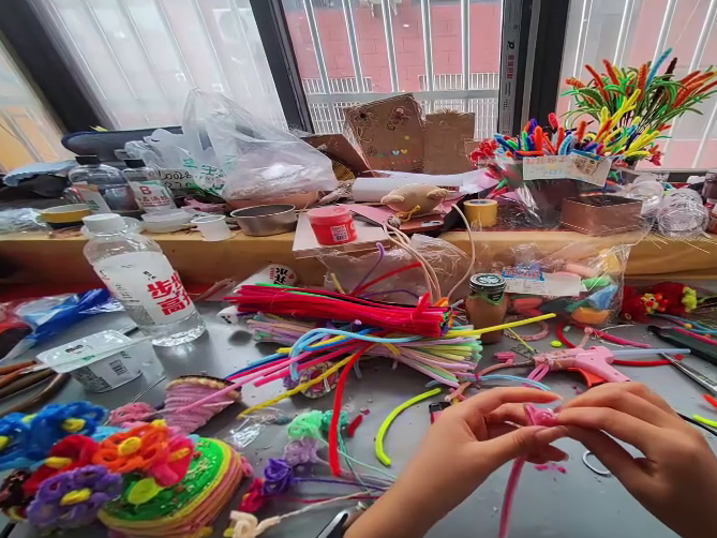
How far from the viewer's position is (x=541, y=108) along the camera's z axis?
85.7cm

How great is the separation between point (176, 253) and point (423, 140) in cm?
76.9

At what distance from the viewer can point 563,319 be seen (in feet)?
1.458

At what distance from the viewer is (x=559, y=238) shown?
0.441 meters

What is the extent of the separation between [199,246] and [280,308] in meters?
0.278

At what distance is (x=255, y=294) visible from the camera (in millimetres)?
527

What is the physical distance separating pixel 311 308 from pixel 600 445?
0.352 m

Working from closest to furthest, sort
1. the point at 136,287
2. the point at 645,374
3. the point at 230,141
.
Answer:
the point at 645,374, the point at 136,287, the point at 230,141

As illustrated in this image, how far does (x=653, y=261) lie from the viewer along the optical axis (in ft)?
1.332

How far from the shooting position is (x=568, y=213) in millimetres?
501

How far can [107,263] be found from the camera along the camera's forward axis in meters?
0.470

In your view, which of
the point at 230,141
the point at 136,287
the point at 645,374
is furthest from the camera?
the point at 230,141

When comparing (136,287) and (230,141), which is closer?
(136,287)

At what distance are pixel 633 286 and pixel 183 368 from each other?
666 millimetres

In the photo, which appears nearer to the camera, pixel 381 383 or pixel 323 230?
pixel 381 383

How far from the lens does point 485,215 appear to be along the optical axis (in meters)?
0.554

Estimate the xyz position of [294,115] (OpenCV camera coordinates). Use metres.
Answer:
(-0.170, -0.598, 1.109)

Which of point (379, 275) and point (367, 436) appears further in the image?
point (379, 275)

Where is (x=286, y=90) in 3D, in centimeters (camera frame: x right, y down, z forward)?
(-18.4, -67.1, 107.3)

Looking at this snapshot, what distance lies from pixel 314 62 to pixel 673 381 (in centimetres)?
133.3

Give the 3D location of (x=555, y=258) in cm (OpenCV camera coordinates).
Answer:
(27.7, -2.2, 43.0)

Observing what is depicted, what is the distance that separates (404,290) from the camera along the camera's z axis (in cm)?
55.4

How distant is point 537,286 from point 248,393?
0.402 meters
